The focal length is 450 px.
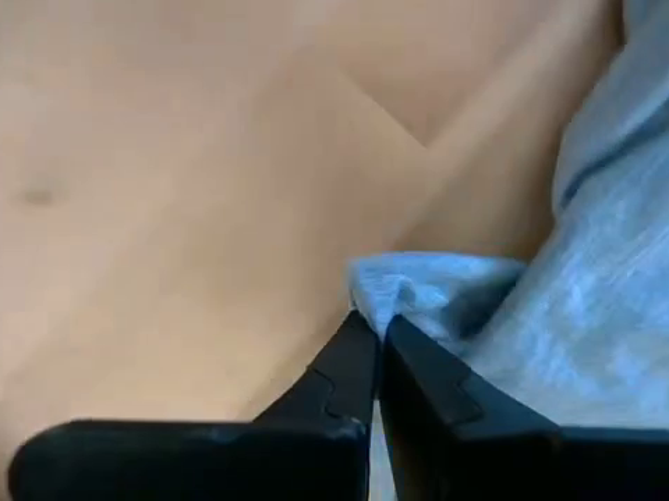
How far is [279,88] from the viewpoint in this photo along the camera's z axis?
128mm

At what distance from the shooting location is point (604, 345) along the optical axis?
12.4cm

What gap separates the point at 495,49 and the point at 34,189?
140 mm

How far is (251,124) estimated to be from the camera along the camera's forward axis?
129 millimetres

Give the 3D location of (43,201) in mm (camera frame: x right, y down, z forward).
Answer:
(-88, -15, 132)

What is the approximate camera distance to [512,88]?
0.13 metres

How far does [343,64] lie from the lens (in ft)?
0.42

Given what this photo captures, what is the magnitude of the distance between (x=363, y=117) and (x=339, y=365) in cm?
7.9

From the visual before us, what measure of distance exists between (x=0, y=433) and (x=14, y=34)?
124 millimetres

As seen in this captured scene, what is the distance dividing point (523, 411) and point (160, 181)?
0.11 m

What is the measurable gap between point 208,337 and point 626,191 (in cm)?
12.2

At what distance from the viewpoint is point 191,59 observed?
128 millimetres

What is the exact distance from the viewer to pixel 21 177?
132 millimetres

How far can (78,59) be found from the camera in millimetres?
128

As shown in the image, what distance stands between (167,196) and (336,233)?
0.05 m

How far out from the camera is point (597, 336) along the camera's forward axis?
0.405 feet

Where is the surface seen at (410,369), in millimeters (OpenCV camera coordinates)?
(12, 20, 75)

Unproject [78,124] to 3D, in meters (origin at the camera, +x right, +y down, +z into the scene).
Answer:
(-0.075, -0.037, 0.130)
